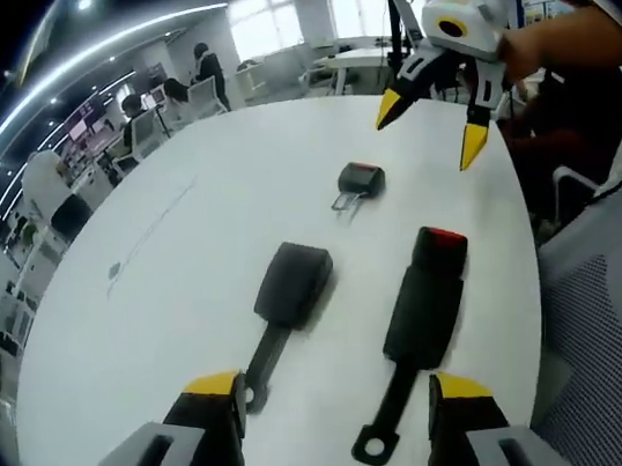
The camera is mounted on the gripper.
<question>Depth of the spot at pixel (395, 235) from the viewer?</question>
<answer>Roughly 0.242 metres.</answer>
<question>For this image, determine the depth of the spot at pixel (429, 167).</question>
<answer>I'd say 0.311 metres.</answer>
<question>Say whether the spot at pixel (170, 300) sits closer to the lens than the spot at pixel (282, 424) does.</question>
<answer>no</answer>
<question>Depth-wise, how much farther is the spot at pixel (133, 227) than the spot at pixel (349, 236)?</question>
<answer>0.152 metres behind.</answer>
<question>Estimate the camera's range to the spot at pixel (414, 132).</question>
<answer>It's 0.396 metres away.</answer>
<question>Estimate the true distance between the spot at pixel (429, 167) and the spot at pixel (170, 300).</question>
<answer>Roughly 0.382 metres.</answer>
